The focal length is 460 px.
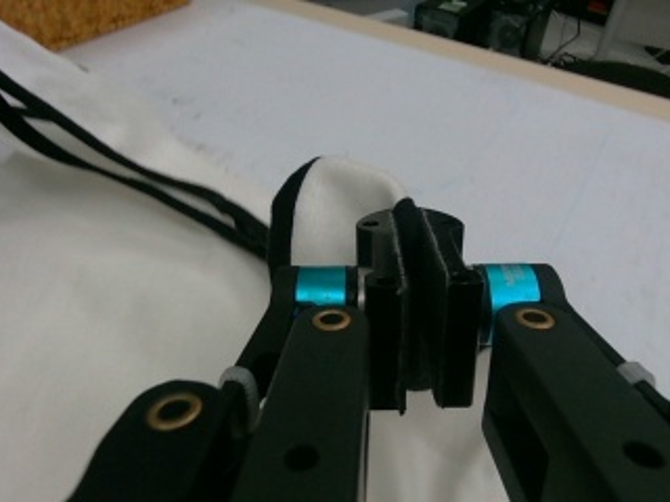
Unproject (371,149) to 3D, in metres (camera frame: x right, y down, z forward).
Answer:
(0.026, -0.071, 0.320)

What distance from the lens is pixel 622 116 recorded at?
0.35m

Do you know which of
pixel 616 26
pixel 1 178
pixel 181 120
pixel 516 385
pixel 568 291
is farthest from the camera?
pixel 616 26

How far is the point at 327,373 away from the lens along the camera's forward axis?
0.197 feet

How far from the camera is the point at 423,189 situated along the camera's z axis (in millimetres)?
288

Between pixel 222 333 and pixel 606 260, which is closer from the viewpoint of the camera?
pixel 222 333

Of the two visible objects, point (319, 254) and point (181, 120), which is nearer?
point (319, 254)

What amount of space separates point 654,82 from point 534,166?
32.62 inches

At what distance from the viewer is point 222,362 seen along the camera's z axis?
204 millimetres

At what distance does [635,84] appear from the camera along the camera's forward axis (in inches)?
34.67

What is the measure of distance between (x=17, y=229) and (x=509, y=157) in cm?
31.0

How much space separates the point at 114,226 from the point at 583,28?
2.69 metres

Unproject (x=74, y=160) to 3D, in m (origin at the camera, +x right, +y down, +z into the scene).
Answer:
(-0.159, -0.056, 0.287)

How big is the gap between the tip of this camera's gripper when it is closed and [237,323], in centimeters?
12.6

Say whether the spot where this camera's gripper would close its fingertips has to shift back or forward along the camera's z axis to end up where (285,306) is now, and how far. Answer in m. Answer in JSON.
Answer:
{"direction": "back", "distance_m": 0.027}

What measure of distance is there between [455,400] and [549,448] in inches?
1.14

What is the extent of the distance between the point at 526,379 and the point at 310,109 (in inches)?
12.92

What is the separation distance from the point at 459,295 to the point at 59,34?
19.37 inches

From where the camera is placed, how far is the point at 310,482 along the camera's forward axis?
0.04 m

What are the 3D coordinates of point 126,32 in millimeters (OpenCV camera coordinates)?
(-211, -222, 472)

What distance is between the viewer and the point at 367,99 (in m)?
0.37

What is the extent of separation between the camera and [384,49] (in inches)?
17.37

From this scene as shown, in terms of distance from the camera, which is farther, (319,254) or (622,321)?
(622,321)

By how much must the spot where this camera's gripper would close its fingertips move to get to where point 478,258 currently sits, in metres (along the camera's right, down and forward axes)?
(0.063, -0.002, 0.133)

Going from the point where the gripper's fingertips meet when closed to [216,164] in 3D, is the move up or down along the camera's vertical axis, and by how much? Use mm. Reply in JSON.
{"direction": "up", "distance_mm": 64}

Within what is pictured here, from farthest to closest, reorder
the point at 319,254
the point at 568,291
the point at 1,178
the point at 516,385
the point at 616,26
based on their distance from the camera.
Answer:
the point at 616,26 > the point at 1,178 > the point at 568,291 > the point at 319,254 > the point at 516,385

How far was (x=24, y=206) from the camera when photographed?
0.28 metres
